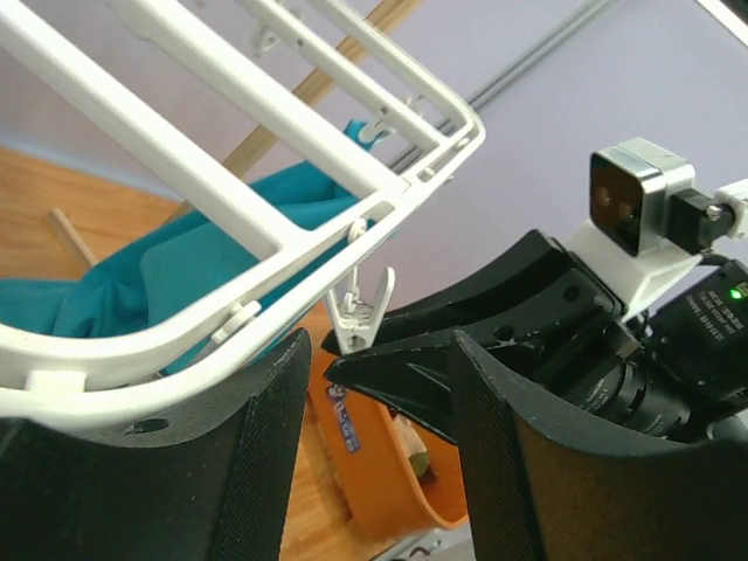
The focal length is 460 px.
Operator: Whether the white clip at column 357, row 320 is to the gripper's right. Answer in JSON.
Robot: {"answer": false}
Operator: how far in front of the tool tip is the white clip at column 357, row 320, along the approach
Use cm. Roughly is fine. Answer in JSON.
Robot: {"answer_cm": 4}
